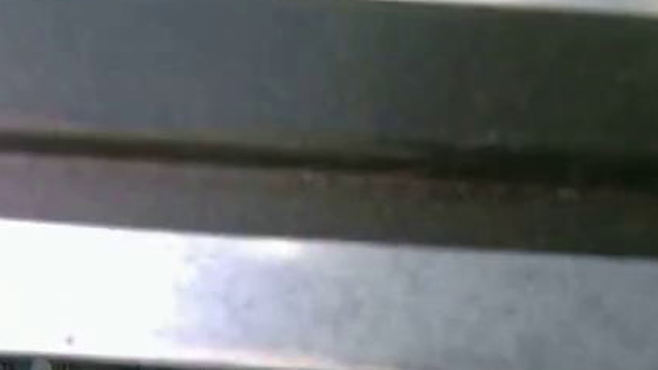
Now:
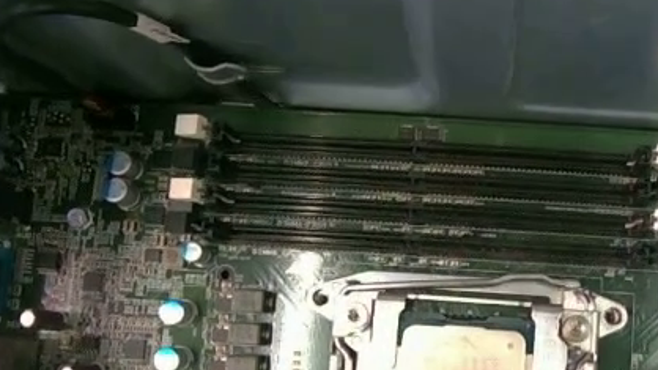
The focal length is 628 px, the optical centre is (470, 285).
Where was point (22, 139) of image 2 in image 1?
out of view
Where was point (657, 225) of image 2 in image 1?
out of view
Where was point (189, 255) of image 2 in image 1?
out of view
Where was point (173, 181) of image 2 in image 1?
out of view
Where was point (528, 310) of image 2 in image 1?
out of view
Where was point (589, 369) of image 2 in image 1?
out of view
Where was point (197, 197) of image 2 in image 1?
out of view
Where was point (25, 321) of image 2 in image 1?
out of view
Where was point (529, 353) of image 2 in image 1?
out of view
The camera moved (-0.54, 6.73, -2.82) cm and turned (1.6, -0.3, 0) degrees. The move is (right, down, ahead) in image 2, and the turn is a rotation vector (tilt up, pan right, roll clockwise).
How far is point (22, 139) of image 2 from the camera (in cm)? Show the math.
Same point in image 1: out of view, so can't triangulate
Depth by eye ≈ 20.5 cm
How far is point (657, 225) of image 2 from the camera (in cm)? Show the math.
Same point in image 1: out of view, so can't triangulate
Depth by eye ≈ 18.7 cm
